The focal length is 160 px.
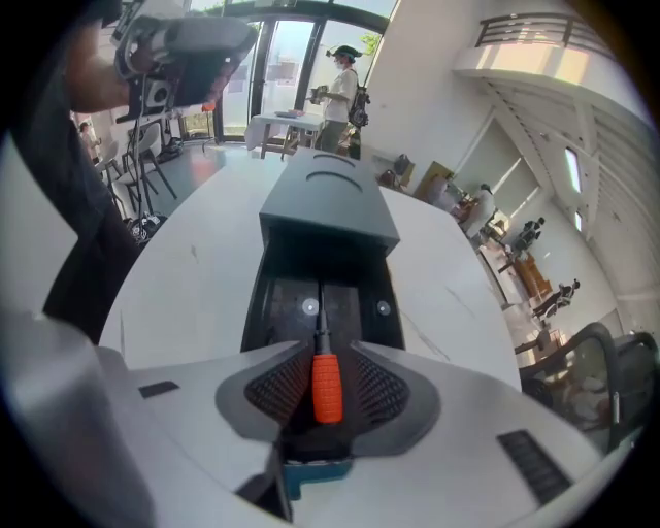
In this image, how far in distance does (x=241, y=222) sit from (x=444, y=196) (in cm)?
364.9

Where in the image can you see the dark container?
(256,308)

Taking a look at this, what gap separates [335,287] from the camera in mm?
192

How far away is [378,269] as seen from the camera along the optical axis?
0.577 ft

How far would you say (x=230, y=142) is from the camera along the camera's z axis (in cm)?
231.1

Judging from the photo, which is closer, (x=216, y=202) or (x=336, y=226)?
(x=336, y=226)

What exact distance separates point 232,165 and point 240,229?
0.25 metres

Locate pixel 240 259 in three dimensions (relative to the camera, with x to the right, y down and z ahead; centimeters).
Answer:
(-12.2, -0.7, 18.9)

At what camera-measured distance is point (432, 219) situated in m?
0.38

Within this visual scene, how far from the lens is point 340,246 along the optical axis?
17.3cm

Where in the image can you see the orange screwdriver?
(326, 388)

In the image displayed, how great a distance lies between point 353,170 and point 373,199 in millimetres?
93

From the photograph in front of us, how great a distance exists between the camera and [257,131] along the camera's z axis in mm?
1169

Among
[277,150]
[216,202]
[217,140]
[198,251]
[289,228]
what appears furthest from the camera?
[217,140]

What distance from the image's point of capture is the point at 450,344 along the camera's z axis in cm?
18.3

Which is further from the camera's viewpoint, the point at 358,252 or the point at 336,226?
the point at 358,252

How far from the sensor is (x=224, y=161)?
1896 millimetres

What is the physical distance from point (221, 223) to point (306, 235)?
0.533 feet

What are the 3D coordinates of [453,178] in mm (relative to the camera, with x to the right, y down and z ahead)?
(2729, -1947, 2724)
